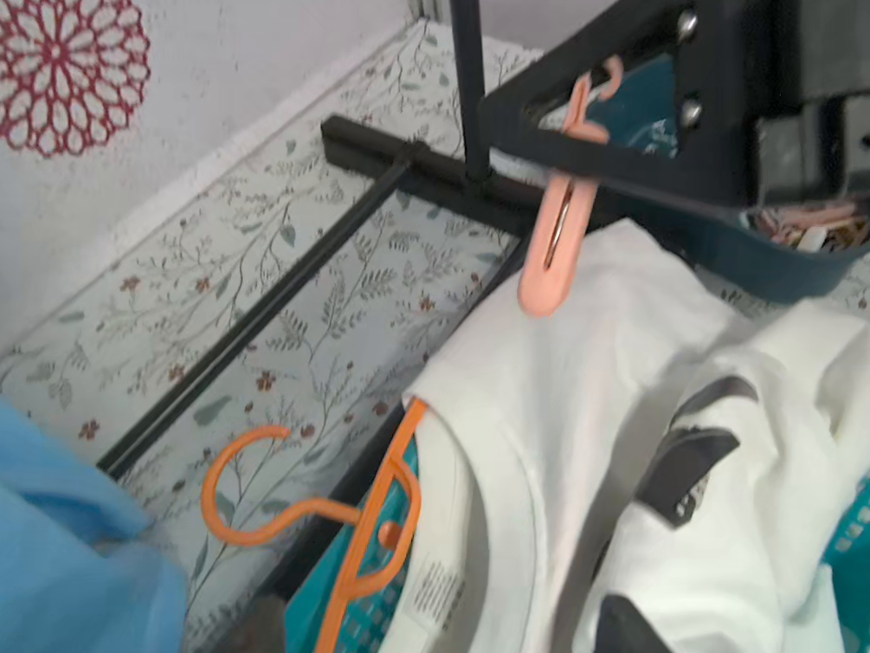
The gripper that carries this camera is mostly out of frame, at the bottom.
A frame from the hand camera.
Should you shift left or right to be lined up with the peach-pink clothespin at pixel (551, 240)?
right
how far ahead of the gripper tips is the peach-pink clothespin at pixel (551, 240) along its axis
11.6 cm
wrist view, fingers at the peach-pink clothespin at pixel (551, 240), up or down?
up
